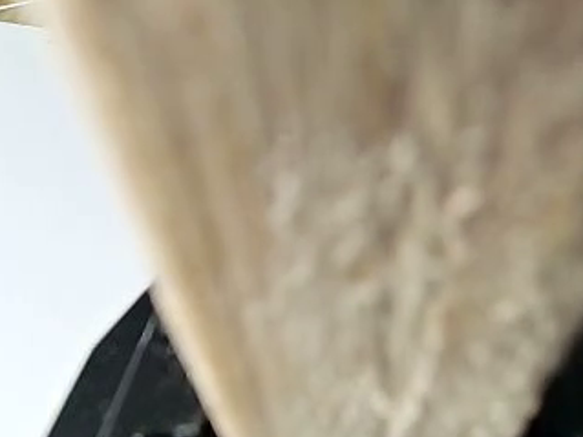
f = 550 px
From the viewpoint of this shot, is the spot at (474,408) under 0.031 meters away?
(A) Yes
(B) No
(B)
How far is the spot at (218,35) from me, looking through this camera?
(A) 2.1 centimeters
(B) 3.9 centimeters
(B)
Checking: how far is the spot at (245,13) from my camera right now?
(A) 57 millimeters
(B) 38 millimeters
(B)
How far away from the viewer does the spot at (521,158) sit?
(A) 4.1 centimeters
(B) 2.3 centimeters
(A)
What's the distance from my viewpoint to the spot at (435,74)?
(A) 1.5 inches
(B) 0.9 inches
(A)
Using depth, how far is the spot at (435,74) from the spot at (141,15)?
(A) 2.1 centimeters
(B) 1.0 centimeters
(A)
